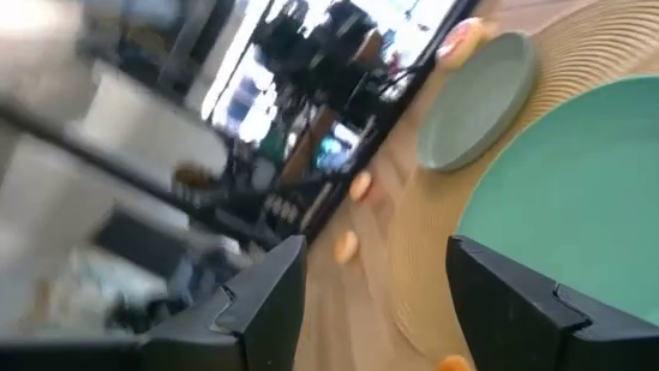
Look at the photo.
### Which is farther from the spot the photo was taken from, the teal plate seen at (615, 198) or the grey-blue plate seen at (481, 102)? Answer in JSON.
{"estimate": "grey-blue plate"}

### the depth at pixel (120, 259) in millimetres? Answer in JSON.
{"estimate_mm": 3079}

### Next: pixel (180, 283) or pixel (382, 341), which is closer to the camera? Answer in JSON.
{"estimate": "pixel (382, 341)"}

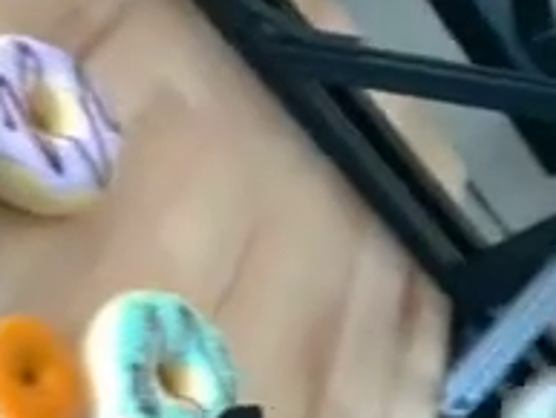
### Which is farther from the spot the photo was taken from, pixel (168, 64) or the lilac donut seen at (44, 122)? Answer in JSON.
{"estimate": "pixel (168, 64)"}

### the depth at the orange donut seen at (18, 376) in millimetres? Answer in JSON.
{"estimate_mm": 343}

### Next: pixel (321, 376) or the green donut seen at (159, 376), which is closer to the camera? Answer in JSON.
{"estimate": "green donut seen at (159, 376)"}

